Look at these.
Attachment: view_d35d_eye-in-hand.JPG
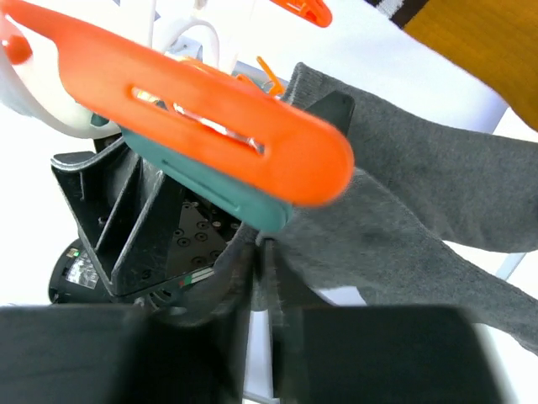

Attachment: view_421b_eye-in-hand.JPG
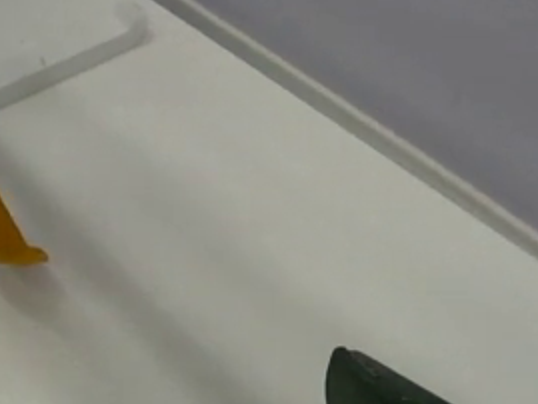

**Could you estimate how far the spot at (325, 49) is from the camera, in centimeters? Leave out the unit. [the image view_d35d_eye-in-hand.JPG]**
59.9

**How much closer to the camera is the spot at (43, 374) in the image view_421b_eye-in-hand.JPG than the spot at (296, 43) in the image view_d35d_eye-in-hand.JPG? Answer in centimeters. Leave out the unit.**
12.5

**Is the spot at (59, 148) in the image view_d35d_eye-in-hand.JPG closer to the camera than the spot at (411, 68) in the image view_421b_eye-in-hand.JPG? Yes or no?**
no

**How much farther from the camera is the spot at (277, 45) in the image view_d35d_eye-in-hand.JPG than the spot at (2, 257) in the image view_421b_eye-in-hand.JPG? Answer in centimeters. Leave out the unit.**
9.5

